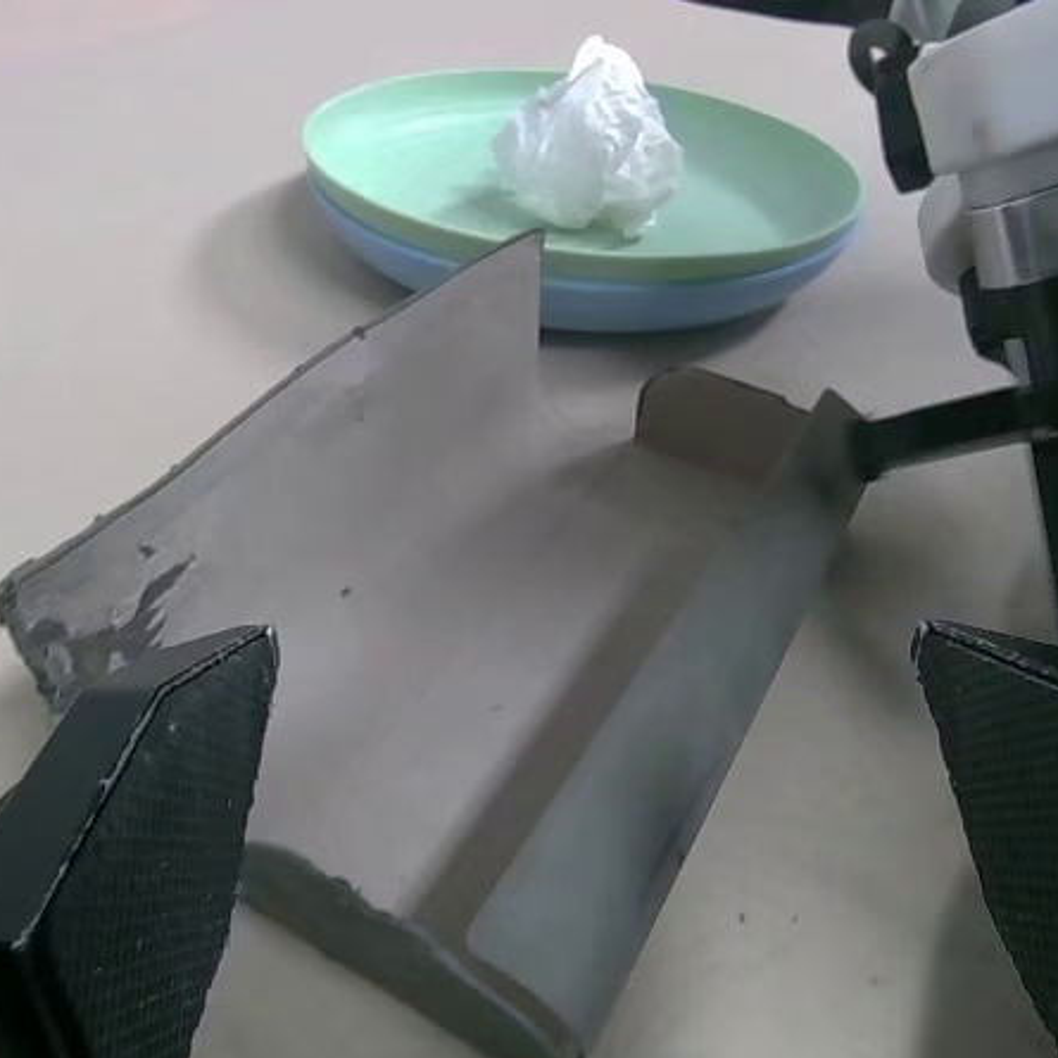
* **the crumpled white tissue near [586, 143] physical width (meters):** 0.05
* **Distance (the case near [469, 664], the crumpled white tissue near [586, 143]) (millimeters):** 190
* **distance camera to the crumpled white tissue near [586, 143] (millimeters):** 295
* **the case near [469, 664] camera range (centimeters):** 19
